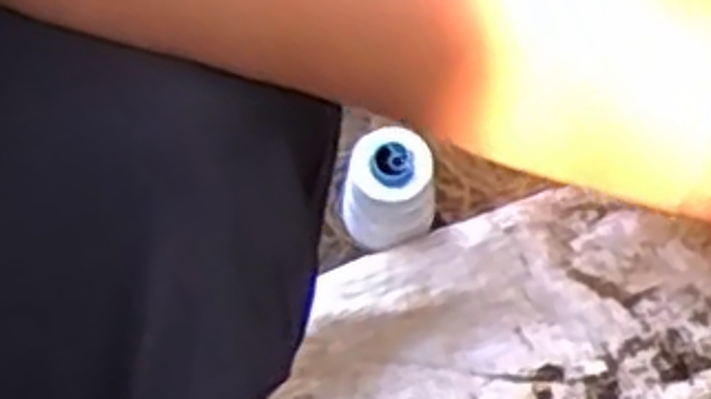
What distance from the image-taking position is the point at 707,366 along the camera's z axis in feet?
2.601

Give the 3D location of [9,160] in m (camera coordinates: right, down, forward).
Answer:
(-0.100, -0.011, 0.368)

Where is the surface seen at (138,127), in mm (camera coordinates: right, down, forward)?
(-62, -21, 363)

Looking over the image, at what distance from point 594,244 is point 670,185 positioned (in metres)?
0.513

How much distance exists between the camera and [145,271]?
37.6 cm

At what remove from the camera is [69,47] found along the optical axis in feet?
1.162

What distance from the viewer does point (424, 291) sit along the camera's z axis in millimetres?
776

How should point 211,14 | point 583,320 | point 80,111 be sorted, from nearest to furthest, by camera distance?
point 211,14
point 80,111
point 583,320

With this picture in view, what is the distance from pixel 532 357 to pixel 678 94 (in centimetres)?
52.3

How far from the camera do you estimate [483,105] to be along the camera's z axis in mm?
314

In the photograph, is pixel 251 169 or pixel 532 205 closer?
pixel 251 169

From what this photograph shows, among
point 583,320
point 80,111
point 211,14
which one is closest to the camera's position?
point 211,14

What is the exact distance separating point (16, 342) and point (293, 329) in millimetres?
100

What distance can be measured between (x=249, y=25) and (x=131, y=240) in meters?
0.088

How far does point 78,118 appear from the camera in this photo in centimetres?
36.2

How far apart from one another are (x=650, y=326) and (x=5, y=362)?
0.516m

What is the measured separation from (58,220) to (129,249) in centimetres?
2.2

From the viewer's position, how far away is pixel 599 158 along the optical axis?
0.317 m

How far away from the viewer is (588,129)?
0.311m

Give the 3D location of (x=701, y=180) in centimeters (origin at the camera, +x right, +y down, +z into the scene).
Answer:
(8.5, -0.5, 30.8)

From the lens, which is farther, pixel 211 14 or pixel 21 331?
pixel 21 331

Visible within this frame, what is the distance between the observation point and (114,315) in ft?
1.247
